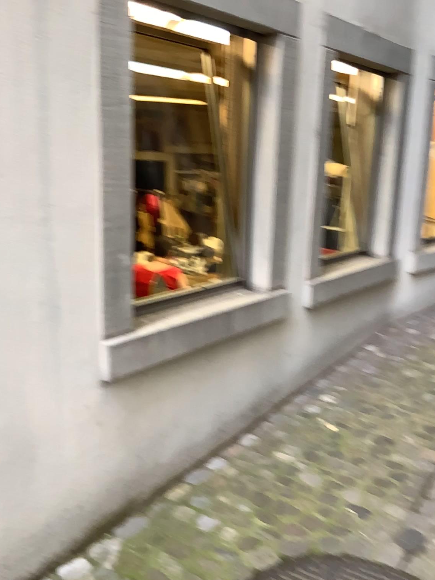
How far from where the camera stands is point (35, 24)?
65.8 inches

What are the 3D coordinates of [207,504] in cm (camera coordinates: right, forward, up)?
(-4, 241, -84)

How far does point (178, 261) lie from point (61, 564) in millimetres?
2667

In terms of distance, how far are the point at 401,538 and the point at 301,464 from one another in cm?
57

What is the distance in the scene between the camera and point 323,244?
3.18 m

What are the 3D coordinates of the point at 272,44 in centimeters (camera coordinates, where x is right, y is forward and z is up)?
(25, 276, 111)

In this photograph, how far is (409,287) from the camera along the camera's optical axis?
4.12 m

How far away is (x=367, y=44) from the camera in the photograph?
10.3 ft

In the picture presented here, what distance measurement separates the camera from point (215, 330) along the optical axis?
2.48 meters

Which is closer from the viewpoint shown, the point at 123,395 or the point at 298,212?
the point at 123,395

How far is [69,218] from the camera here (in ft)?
6.16

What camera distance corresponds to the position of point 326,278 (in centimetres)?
321

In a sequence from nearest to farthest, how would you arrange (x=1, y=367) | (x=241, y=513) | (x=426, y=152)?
(x=1, y=367) < (x=241, y=513) < (x=426, y=152)

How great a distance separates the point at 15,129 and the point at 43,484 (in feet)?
3.56

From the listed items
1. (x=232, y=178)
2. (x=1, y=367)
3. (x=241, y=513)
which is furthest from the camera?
(x=232, y=178)

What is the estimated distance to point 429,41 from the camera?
3.78 metres

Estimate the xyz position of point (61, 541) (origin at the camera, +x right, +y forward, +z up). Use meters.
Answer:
(-0.52, 2.04, -0.83)

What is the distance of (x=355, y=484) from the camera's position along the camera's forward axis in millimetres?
2528

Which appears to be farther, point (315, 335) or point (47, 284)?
point (315, 335)

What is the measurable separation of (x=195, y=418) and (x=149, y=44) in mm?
1567

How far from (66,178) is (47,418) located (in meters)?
0.74

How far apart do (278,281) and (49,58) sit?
5.05 feet

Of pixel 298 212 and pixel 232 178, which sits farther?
pixel 232 178
